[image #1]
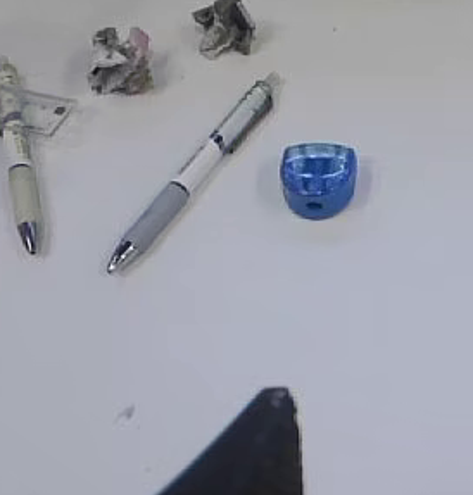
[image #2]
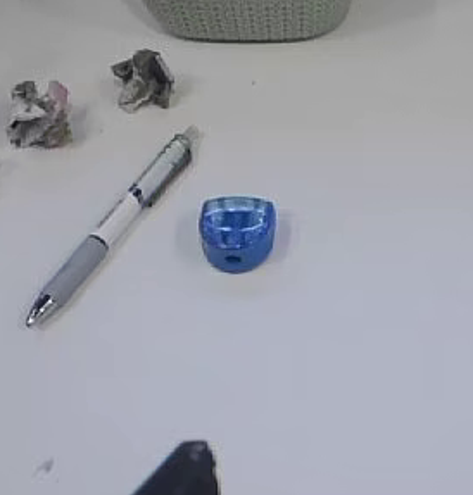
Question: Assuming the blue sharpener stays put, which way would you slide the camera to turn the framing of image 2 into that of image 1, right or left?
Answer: left

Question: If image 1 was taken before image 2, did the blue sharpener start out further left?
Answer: no

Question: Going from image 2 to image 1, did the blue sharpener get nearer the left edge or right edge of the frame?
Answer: right edge

